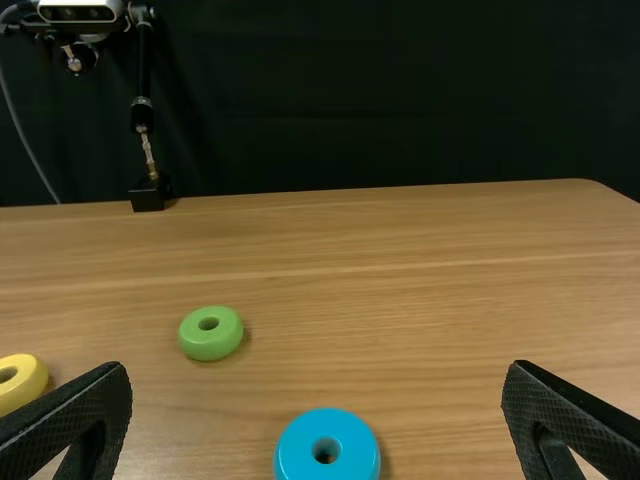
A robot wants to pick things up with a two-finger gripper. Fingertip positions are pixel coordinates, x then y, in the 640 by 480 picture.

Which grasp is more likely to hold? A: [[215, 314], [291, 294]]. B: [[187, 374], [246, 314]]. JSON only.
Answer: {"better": "B", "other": "finger_hits_object"}

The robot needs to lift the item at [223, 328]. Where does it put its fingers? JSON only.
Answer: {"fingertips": [[168, 351], [255, 327]]}

